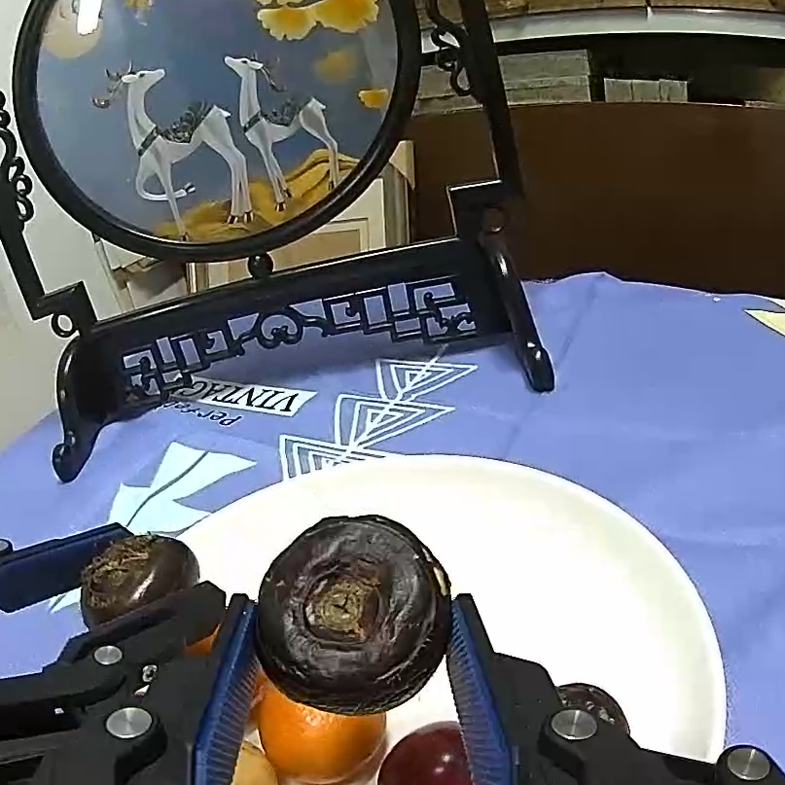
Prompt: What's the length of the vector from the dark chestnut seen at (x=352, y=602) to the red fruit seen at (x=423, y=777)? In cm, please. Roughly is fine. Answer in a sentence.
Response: The estimated distance from the red fruit seen at (x=423, y=777) to the dark chestnut seen at (x=352, y=602) is 8 cm.

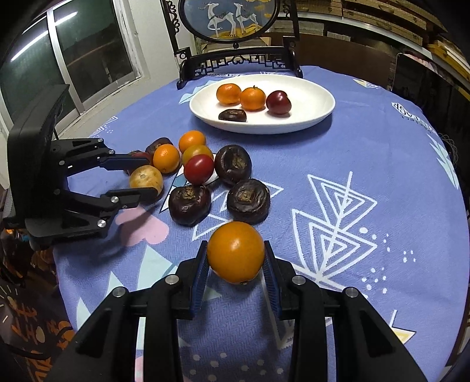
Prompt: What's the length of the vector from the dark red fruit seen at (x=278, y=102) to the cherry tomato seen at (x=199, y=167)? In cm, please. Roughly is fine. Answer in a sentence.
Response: The estimated distance from the cherry tomato seen at (x=199, y=167) to the dark red fruit seen at (x=278, y=102) is 17 cm.

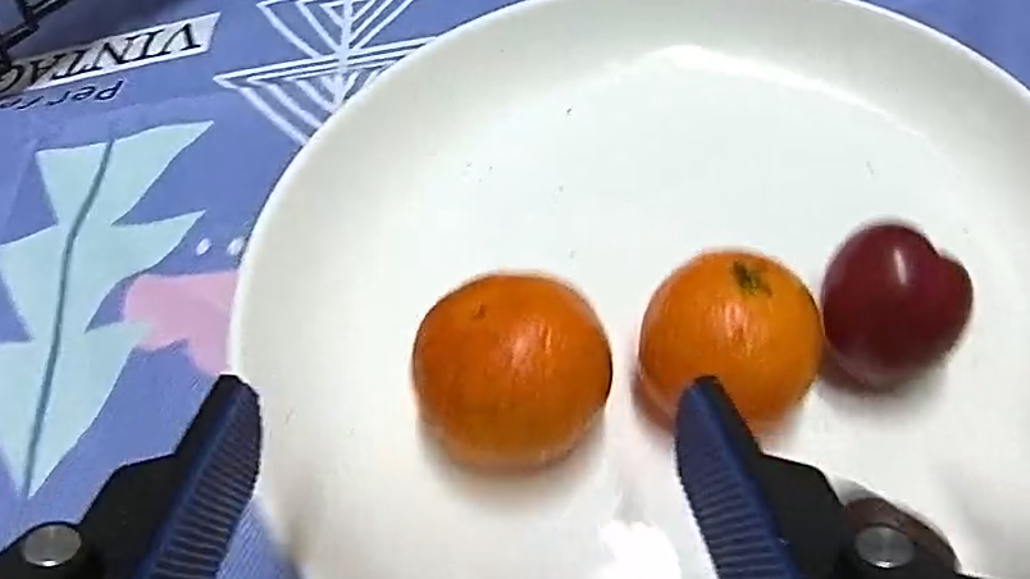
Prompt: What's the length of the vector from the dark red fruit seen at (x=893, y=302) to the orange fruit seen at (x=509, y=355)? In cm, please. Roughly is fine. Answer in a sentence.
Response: The estimated distance from the orange fruit seen at (x=509, y=355) to the dark red fruit seen at (x=893, y=302) is 9 cm.

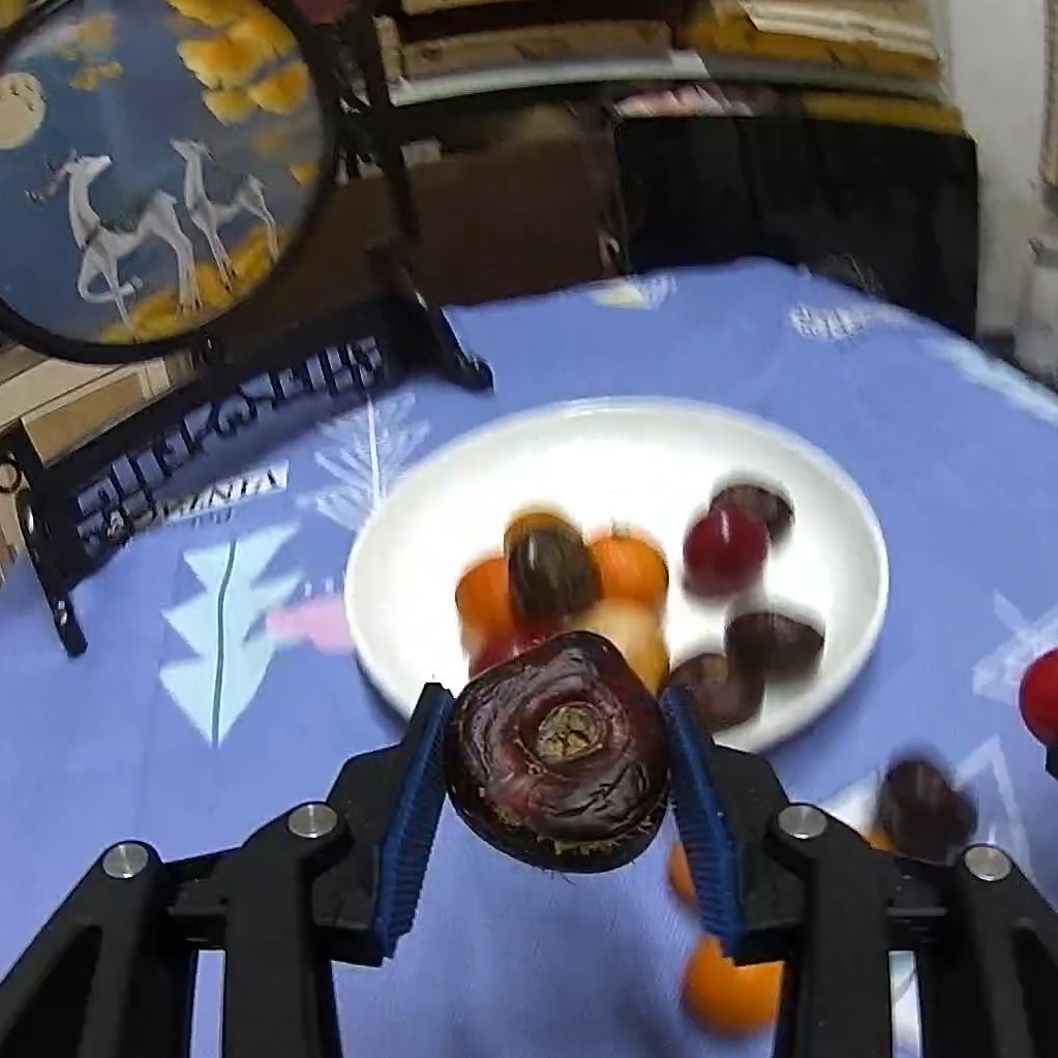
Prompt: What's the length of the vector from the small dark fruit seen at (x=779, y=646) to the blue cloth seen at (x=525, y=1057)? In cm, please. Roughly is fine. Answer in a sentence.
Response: The estimated distance from the blue cloth seen at (x=525, y=1057) to the small dark fruit seen at (x=779, y=646) is 17 cm.

